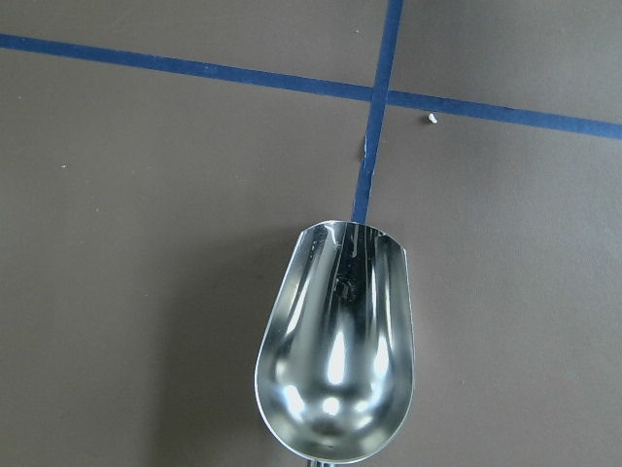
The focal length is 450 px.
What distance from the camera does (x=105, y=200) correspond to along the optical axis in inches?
12.62

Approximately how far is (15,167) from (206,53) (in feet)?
0.529

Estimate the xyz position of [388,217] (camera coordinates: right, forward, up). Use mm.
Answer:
(53, 311, 10)

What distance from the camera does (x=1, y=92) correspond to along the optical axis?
12.74 inches

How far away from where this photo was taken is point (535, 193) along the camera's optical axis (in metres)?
0.305

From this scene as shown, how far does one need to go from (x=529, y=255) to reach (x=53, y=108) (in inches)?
13.76

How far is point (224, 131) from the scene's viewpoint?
1.036 ft

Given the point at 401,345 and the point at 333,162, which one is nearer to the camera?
the point at 401,345

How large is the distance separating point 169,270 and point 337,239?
4.78 inches

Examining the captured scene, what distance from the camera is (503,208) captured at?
0.307m

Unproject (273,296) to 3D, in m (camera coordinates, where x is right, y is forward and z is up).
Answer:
(-0.027, 0.315, -0.045)

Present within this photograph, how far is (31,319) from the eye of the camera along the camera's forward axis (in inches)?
12.76

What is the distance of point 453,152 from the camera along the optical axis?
308mm

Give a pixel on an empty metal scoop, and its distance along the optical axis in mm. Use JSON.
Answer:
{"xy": [335, 361], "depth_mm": 285}

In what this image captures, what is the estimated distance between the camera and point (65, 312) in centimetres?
32.3

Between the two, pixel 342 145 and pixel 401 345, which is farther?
pixel 342 145

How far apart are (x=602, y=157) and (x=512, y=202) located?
6.7cm
